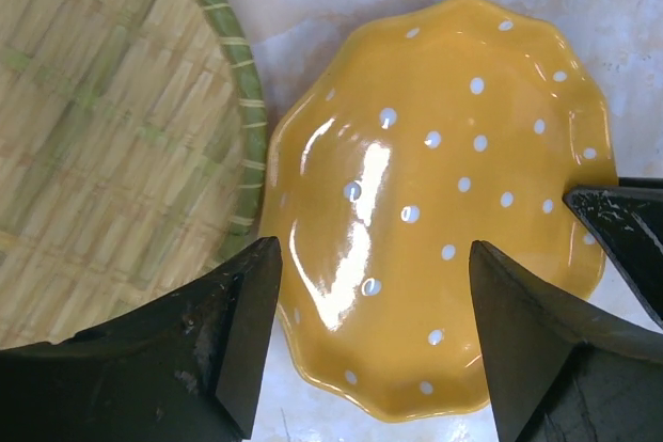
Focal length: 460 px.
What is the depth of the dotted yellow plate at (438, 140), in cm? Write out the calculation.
True size ≈ 19.0 cm
Edge pixels: (412, 13), (467, 410)
Apparent size = sqrt((467 - 412)^2 + (410 - 13)^2) = 401 px
Depth = focal length * true size / apparent size = 460 * 19.0 / 401 = 21.8 cm
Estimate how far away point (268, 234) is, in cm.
17.7
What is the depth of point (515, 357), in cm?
10.1
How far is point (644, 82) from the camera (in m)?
0.28
